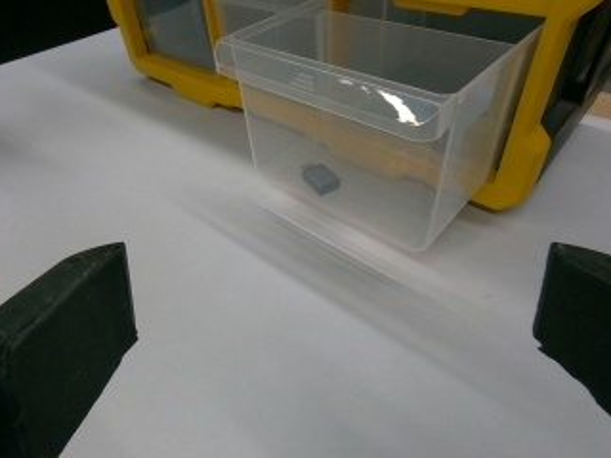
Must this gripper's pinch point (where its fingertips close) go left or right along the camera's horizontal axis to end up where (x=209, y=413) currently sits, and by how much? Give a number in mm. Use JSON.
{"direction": "left", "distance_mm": 45}

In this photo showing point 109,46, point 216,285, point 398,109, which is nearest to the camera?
point 398,109

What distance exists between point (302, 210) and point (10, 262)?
17.6cm

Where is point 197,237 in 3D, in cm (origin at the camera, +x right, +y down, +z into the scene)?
(-6.4, 0.5, 24.5)

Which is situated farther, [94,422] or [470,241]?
[470,241]

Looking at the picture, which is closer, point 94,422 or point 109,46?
point 94,422

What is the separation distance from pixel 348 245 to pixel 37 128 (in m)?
0.311

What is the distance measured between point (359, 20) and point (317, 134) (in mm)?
83

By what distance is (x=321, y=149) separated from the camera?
7.75 inches

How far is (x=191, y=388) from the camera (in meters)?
0.175

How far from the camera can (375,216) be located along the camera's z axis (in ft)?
0.650

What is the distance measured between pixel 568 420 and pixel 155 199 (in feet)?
0.819

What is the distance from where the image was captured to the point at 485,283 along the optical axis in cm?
20.9

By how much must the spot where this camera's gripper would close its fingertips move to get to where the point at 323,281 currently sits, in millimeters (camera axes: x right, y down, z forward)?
(3, 21, 102)

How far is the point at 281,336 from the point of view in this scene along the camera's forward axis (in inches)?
7.55

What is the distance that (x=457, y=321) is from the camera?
19.3cm

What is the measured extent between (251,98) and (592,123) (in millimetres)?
267

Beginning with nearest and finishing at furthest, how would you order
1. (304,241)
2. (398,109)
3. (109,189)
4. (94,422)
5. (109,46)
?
(398,109)
(94,422)
(304,241)
(109,189)
(109,46)

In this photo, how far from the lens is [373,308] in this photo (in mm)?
201

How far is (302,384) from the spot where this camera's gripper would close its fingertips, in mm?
85

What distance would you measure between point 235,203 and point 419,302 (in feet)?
0.428

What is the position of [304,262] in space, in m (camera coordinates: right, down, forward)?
(-0.001, 0.018, 0.226)

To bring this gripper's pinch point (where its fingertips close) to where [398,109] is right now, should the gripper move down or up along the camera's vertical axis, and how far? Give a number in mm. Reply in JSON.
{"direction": "up", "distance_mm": 48}

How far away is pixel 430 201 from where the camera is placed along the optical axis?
0.578 feet

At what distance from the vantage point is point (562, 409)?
161 millimetres

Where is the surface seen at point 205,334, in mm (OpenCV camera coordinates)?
(-47, 50, 194)

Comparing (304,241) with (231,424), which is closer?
(231,424)
